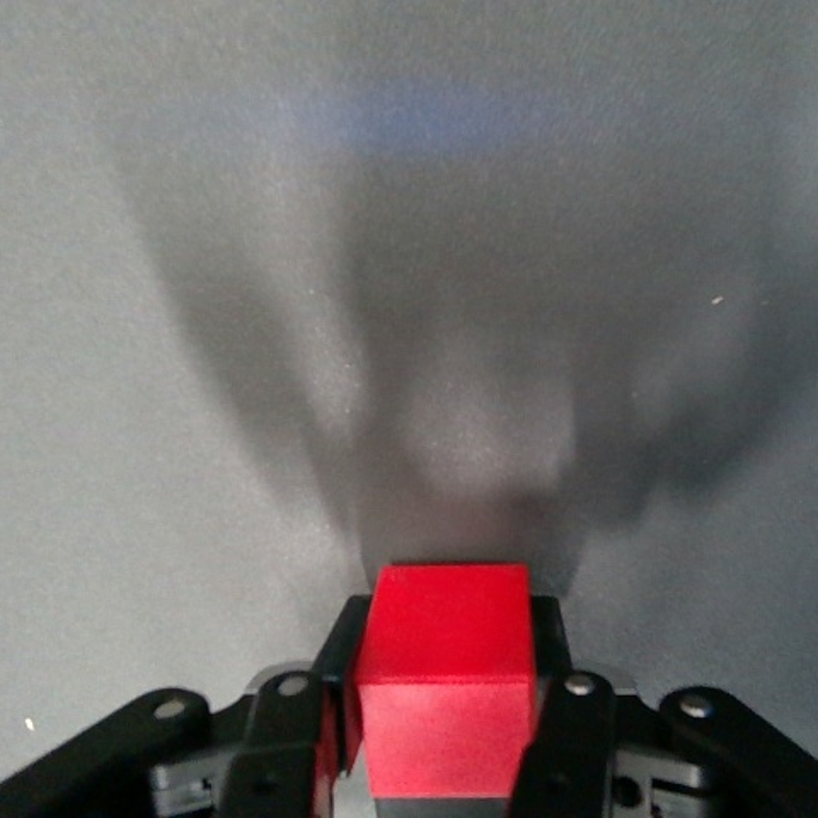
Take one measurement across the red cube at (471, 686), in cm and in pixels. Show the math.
True span ≈ 3.3 cm
Edges: (357, 686), (537, 686)
Span in the image = 537 - 357 = 180 px
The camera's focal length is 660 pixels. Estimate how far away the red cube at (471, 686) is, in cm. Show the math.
Distance from the camera = focal length * true span / span in the image = 660 * 3.3 / 180 = 12.1 cm
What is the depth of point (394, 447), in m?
0.14
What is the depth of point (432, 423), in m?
0.14
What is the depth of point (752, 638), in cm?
16.9
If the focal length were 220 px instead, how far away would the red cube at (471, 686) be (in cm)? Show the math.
Distance from the camera = focal length * true span / span in the image = 220 * 3.3 / 180 = 4.0 cm
